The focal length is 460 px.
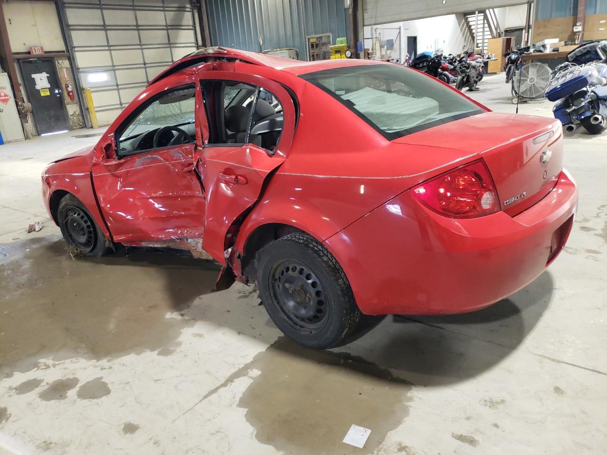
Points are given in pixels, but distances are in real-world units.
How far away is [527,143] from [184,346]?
206 centimetres

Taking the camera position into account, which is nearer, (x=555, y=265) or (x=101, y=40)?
(x=555, y=265)

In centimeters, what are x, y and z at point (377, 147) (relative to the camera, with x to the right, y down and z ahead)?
(33, -36, 205)

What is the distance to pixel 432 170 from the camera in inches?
72.3

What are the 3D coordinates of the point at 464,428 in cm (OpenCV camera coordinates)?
(65, 82, 188)

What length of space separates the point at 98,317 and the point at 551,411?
2.66m

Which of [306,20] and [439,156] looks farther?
[306,20]

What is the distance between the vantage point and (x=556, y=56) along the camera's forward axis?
36.6ft

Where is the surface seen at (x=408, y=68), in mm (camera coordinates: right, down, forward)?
(696, -1062, 3078)

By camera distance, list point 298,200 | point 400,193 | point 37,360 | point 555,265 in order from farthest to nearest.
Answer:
point 555,265 > point 37,360 > point 298,200 > point 400,193

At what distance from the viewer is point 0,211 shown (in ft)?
19.9

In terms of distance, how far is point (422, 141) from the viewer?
6.72ft

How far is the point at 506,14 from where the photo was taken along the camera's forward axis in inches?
1019

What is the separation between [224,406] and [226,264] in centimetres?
88

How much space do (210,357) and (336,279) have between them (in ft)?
2.88

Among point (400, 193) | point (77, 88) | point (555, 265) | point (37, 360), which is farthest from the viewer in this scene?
point (77, 88)

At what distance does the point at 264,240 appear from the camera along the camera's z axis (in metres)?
2.63

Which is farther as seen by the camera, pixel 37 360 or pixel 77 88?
pixel 77 88

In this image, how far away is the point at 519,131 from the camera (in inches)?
83.0

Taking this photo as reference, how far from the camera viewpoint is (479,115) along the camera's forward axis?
253 cm

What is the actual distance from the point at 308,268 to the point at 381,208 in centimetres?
55

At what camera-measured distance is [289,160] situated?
229 cm

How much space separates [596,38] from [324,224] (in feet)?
45.0
